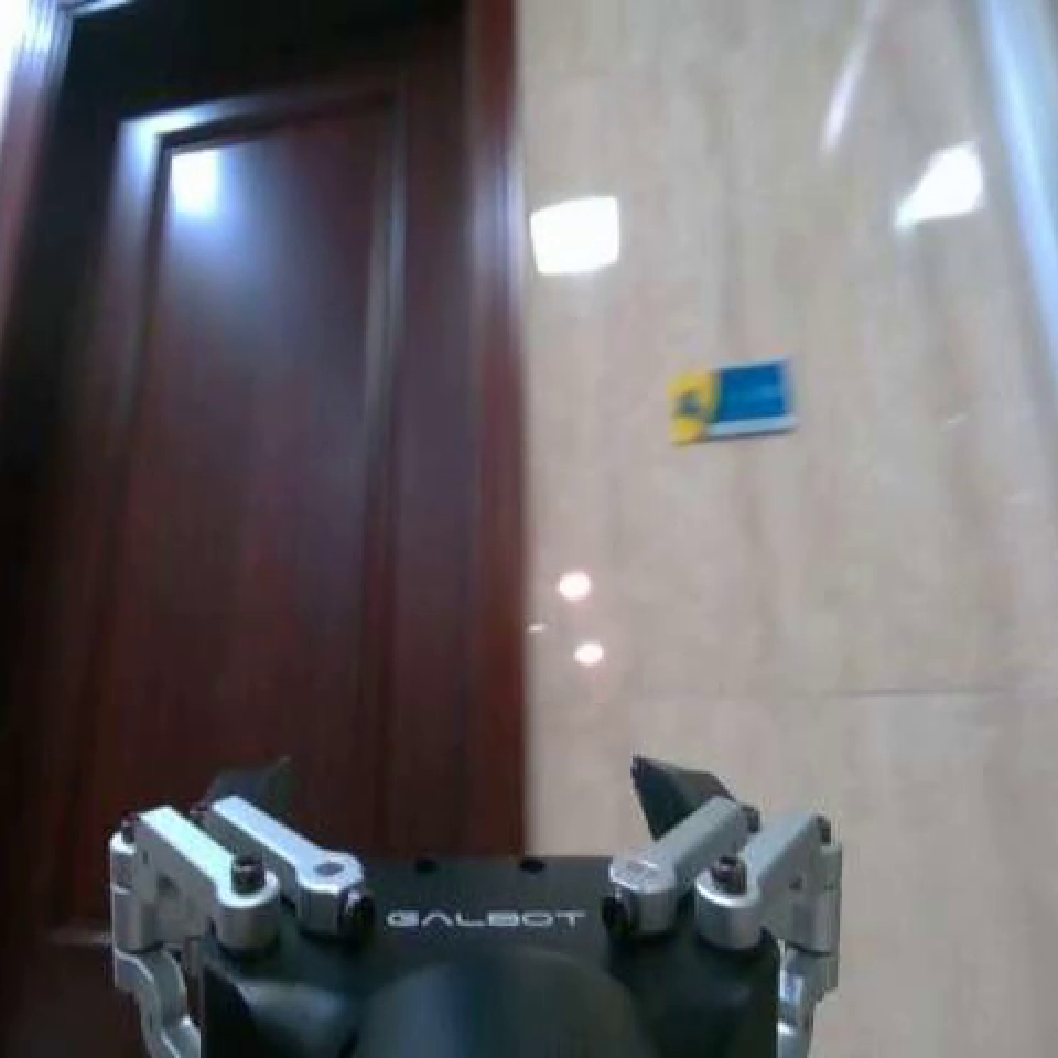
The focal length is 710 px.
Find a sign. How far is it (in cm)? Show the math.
Position in the image: (735, 402)
Edge pixels: (671, 410), (789, 395)
Size in pixels = sqrt((789 - 671)**2 + (410 - 395)**2) = 119 px
Physical size ~ 12.4 cm
Depth = focal length * physical size / size in pixels = 710 * 12.4 / 119 = 74.0 cm
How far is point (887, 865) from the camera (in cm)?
64.5
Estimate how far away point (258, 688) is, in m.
0.913
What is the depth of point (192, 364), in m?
1.074
